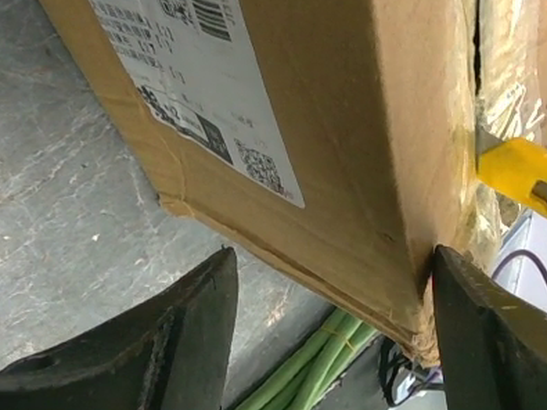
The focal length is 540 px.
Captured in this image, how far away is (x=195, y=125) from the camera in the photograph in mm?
157

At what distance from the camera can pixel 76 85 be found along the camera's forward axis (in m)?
0.197

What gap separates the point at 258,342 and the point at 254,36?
0.256 meters

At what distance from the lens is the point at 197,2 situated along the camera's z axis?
0.370 feet

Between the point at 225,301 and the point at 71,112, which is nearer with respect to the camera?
the point at 225,301

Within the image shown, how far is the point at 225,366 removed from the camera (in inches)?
5.26

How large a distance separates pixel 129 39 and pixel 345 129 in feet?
0.240

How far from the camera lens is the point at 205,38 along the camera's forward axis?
0.120 meters

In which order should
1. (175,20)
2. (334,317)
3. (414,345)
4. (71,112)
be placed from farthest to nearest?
(334,317)
(71,112)
(414,345)
(175,20)

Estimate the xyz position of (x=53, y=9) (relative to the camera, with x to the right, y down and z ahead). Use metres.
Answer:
(-0.067, -0.060, 0.173)

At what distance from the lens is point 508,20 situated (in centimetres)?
13.4

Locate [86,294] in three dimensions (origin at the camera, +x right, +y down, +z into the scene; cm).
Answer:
(-7.4, 3.6, 23.0)

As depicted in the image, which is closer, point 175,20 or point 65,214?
point 175,20

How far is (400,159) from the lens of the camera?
10.5 cm

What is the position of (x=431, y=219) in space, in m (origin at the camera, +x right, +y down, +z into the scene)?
(0.038, 0.004, 0.127)

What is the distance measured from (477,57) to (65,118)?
0.462 ft

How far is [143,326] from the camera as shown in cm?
9.4

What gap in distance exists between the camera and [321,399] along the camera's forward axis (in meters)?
0.423

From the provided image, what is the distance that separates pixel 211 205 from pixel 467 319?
0.116 meters

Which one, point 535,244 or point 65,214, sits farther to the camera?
point 535,244

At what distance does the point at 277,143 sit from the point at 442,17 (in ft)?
0.159

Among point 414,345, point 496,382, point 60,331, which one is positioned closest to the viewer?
point 496,382

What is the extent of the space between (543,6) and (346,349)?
275mm
